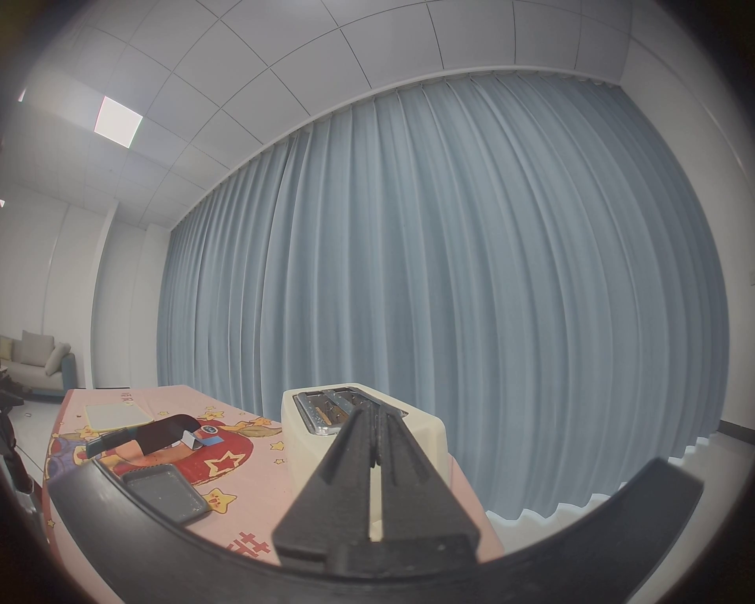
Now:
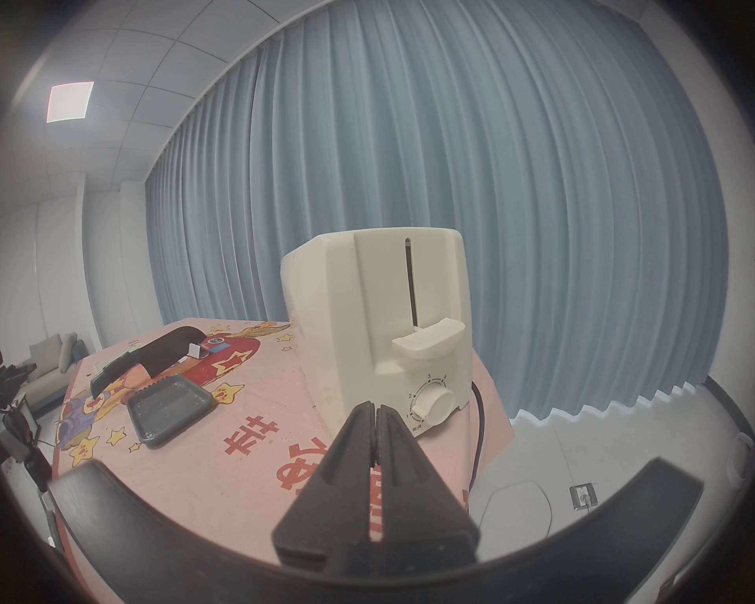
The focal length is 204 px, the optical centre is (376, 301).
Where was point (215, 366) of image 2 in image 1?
[208, 464]
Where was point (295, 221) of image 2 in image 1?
[303, 313]
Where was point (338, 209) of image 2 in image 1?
[345, 308]
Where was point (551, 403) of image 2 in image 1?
[556, 500]
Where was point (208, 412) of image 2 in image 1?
[202, 517]
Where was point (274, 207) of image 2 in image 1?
[285, 293]
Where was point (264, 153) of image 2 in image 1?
[283, 241]
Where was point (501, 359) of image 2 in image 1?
[502, 462]
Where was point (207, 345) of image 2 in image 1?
[200, 433]
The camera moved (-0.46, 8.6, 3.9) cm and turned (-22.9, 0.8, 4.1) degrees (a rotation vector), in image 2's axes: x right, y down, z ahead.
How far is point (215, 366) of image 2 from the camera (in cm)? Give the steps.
Match in image 1: (208, 464)
Lens distortion: too large to triangulate
Depth by eye ≈ 30.0 cm
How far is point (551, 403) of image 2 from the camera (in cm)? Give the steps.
Match in image 1: (556, 500)
Lens distortion: too large to triangulate
Depth by eye ≈ 80.6 cm
